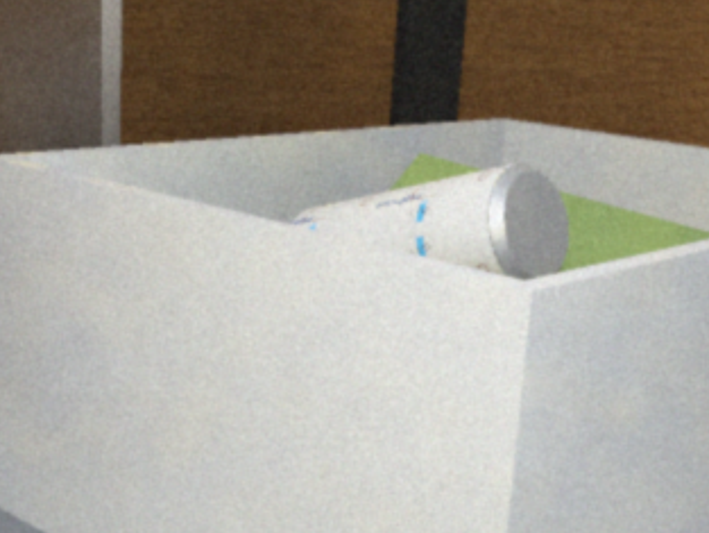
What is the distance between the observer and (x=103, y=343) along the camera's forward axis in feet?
1.780

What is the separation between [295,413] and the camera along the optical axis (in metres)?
0.468

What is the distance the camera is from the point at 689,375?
0.484 m

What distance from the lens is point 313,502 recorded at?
1.534 feet

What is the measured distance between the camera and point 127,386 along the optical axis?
1.754 ft

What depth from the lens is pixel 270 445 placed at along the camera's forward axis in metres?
0.480

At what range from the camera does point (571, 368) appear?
419 mm

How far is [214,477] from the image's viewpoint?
0.504m
